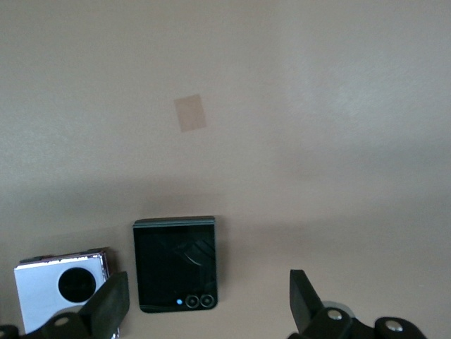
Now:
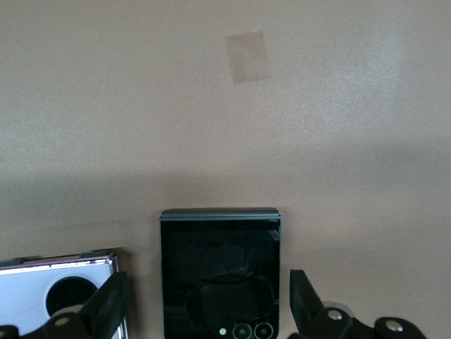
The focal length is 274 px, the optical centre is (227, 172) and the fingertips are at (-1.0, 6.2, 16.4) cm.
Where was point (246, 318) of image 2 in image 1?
[195, 292]
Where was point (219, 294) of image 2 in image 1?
[175, 276]
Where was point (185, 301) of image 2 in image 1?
[152, 282]
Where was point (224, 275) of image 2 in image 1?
[178, 263]
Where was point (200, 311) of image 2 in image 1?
[163, 288]
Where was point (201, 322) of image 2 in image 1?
[164, 296]
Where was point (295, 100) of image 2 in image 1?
[224, 145]
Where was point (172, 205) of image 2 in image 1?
[141, 216]
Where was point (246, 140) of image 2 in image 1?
[192, 170]
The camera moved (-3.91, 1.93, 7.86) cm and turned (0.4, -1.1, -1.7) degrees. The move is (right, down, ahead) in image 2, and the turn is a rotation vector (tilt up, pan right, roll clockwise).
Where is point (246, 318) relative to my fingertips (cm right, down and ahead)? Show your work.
In image 1: (195, 292)
Lens distortion: small
Corrected for the turn = (195, 292) rotated by (-0.4, 1.1, 1.7) degrees = (197, 293)
Disparity in x = 197 - 246 = -49 px
Pixels from centre = 197 - 227 = -30 px
Depth = (focal length * move right - pixels from centre * move ahead) / disparity = (274 * (-3.91) - (-30) * 7.86) / (-49) = (-1071.34 - (-235.8)) / (-49) = -835.54 / (-49) = 17.1 cm
Right of the camera = (x - centre x) * depth / focal length = (246 - 227) * 17.1 / 274 = 1.2 cm
Down from the camera = (y - centre y) * depth / focal length = (318 - 172) * 17.1 / 274 = 9.1 cm
Offset = (right, down, depth) - fingertips = (1.2, 9.1, 17.1) - (-1.0, 6.2, 16.4) = (2.2, 2.9, 0.7) cm
Would the fingertips close on that exact spot? no
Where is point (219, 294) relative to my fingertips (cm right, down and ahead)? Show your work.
In image 1: (175, 276)
Lens distortion: small
Corrected for the turn = (175, 276) rotated by (-0.4, 1.1, 1.7) degrees = (177, 276)
Disparity in x = 177 - 219 = -42 px
Pixels from centre = 177 - 227 = -50 px
Depth = (focal length * move right - pixels from centre * move ahead) / disparity = (274 * (-3.91) - (-50) * 7.86) / (-42) = (-1071.34 - (-393)) / (-42) = -678.34 / (-42) = 16.2 cm
Right of the camera = (x - centre x) * depth / focal length = (219 - 227) * 16.2 / 274 = -0.5 cm
Down from the camera = (y - centre y) * depth / focal length = (294 - 172) * 16.2 / 274 = 7.2 cm
Offset = (right, down, depth) - fingertips = (-0.5, 7.2, 16.2) - (-1.0, 6.2, 16.4) = (0.5, 1.0, -0.2) cm
Would the fingertips close on that exact spot? yes
